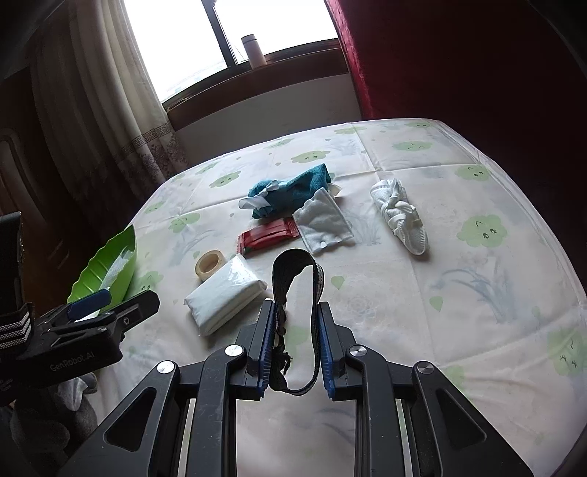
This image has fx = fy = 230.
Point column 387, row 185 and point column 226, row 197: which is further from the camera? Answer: point column 226, row 197
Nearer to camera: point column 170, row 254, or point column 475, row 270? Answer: point column 475, row 270
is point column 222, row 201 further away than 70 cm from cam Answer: No.
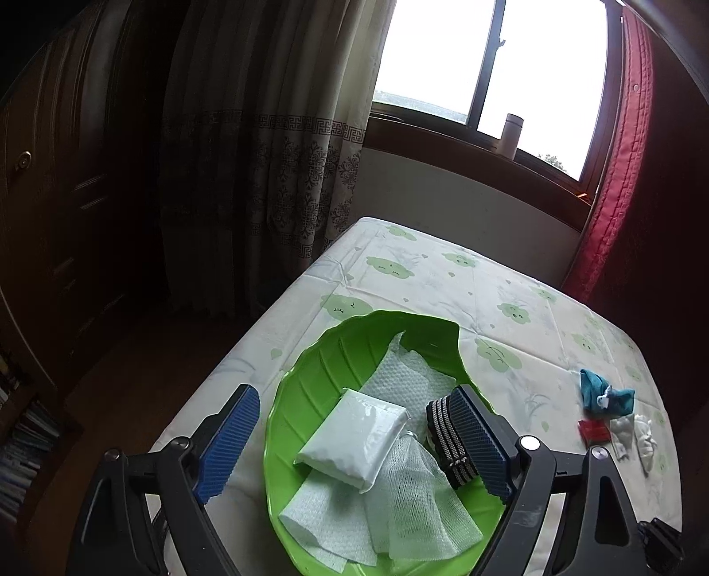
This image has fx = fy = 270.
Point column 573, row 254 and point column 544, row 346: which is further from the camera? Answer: point column 573, row 254
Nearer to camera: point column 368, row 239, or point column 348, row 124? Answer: point column 368, row 239
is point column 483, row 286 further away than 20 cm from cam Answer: Yes.
